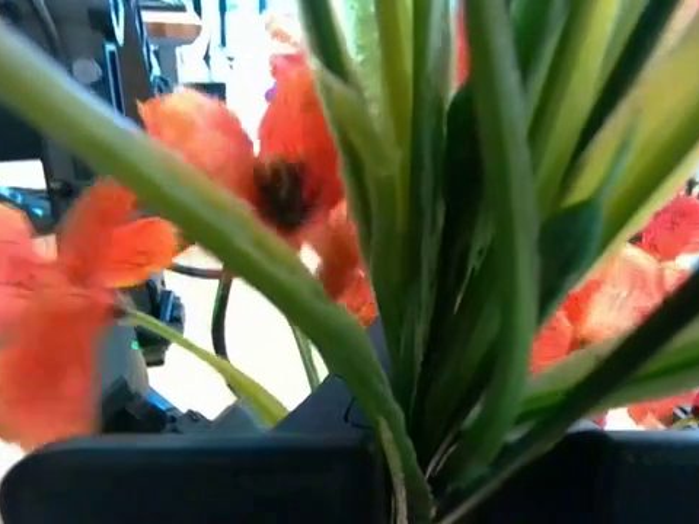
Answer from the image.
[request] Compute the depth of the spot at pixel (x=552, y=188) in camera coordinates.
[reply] 6.8 centimeters
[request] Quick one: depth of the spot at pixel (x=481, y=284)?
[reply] 6.9 centimeters
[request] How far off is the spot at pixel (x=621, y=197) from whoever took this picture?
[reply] 6.8 centimeters
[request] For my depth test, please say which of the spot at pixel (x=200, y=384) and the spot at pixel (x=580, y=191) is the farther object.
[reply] The spot at pixel (x=200, y=384)
